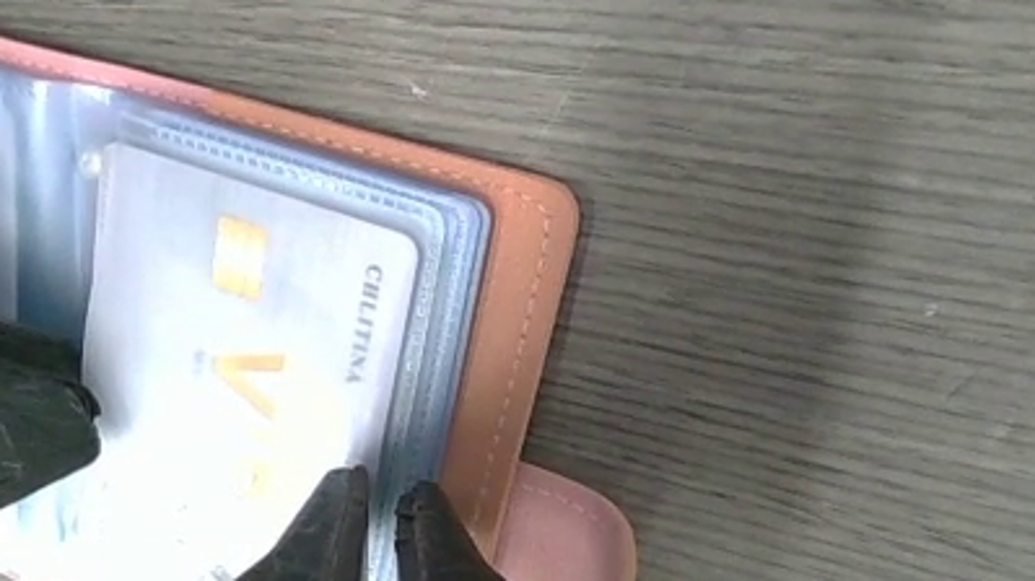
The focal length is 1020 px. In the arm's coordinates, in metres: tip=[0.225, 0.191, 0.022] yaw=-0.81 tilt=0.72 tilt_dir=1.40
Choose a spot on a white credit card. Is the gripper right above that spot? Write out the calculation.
White credit card: pixel (247, 304)
Going straight down, the gripper lands at: (381, 495)
Offset right in the picture ≈ -0.022 m
Offset up in the picture ≈ 0.026 m
Picture right, in the arm's axes = (cos(yaw), sin(yaw)) = (cos(-0.81), sin(-0.81)) = (0.689, -0.724)
Picture up, in the arm's axes = (-sin(yaw), cos(yaw)) = (0.724, 0.689)
Move = offset right × picture right + offset up × picture up = -0.022 × (0.689, -0.724) + 0.026 × (0.724, 0.689) = (0.004, 0.034) m
Goal = tip + move = (0.225, 0.191) + (0.004, 0.034) = (0.229, 0.225) m
Distance to move = √(0.004² + 0.034²) = 0.034 m
Lined up (within 0.02 m)? 0.034 ≥ 0.02, so no
